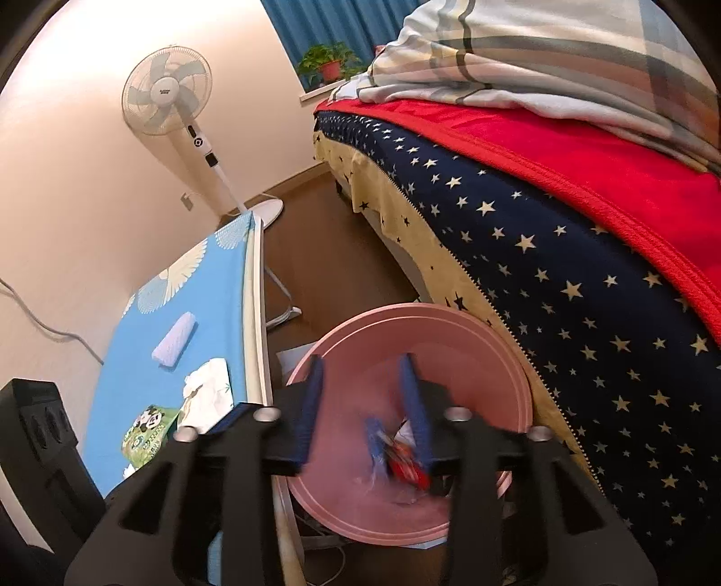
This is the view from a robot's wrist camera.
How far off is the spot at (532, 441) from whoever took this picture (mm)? approx. 63 mm
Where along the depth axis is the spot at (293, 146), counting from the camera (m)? approx. 1.375 m
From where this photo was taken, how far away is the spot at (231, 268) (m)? approx. 0.438 m
